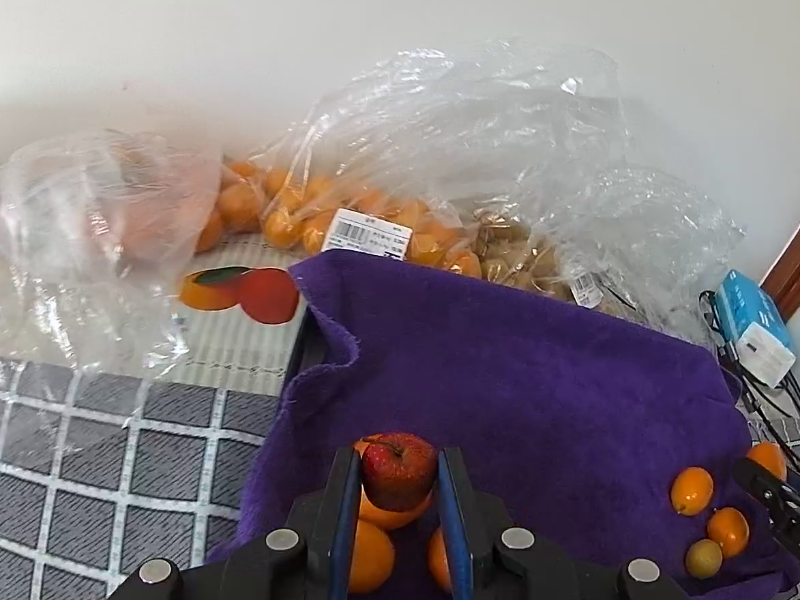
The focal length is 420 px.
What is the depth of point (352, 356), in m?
0.21
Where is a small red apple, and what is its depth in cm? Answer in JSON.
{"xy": [400, 476], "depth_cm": 10.7}
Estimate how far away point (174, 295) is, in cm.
18.0
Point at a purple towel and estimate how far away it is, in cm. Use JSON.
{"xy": [507, 371], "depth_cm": 26.4}
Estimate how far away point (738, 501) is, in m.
0.22
